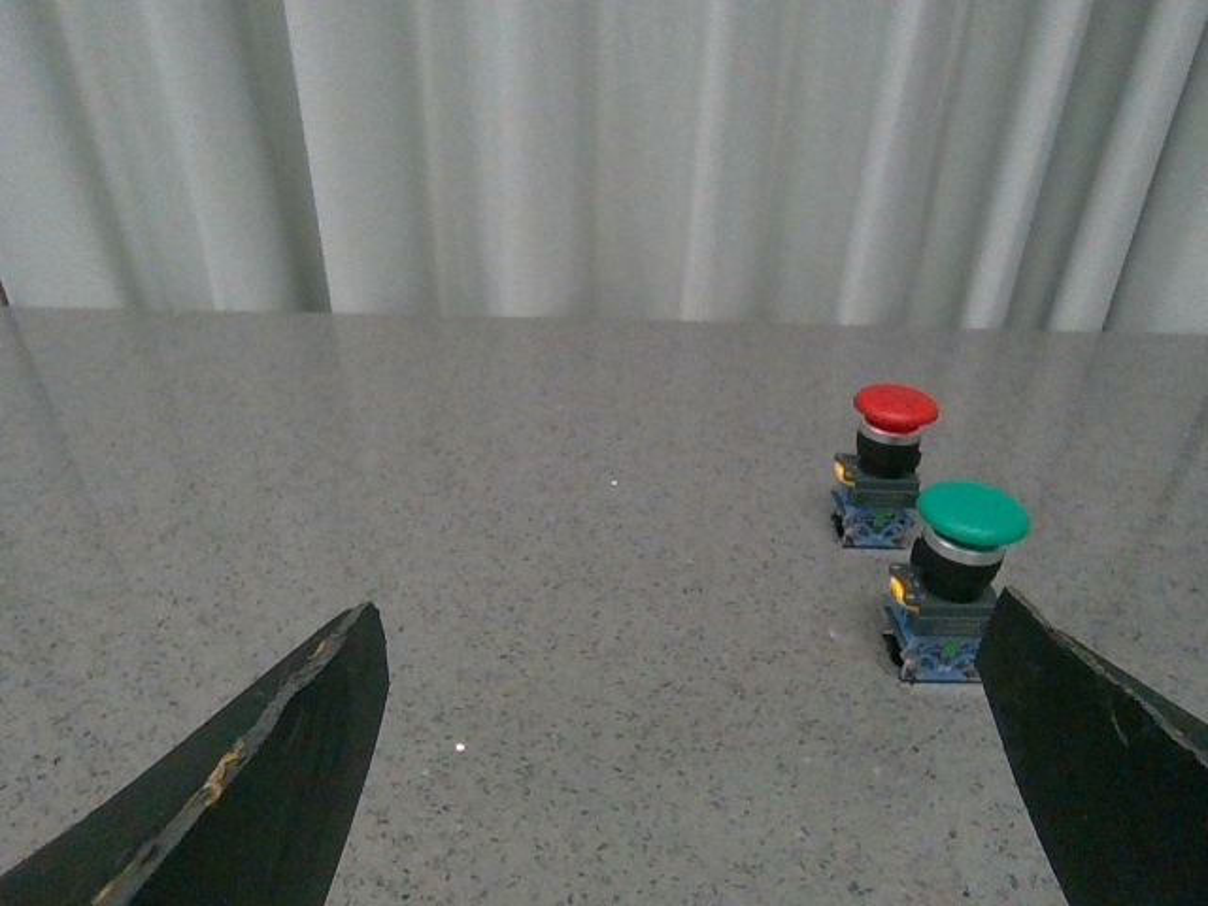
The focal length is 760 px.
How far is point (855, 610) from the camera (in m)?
0.333
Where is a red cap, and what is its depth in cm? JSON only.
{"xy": [891, 406], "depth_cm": 34.5}
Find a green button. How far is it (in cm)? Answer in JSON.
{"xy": [974, 514], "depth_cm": 26.5}
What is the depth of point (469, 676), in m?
0.298
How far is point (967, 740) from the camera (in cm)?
27.0
